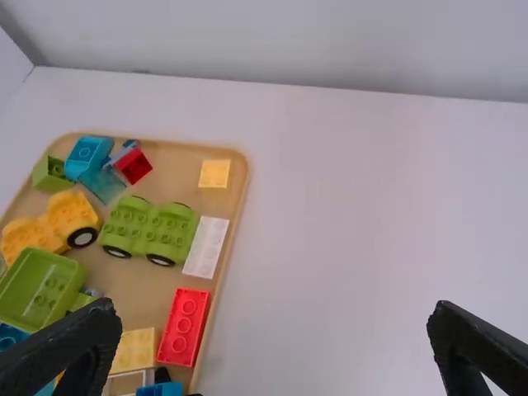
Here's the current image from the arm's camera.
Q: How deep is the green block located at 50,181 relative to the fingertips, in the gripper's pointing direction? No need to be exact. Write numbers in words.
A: Twenty-seven centimetres
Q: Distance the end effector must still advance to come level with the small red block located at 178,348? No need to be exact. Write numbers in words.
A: Thirteen centimetres
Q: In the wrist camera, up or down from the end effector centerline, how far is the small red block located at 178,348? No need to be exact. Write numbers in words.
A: Seventeen centimetres down
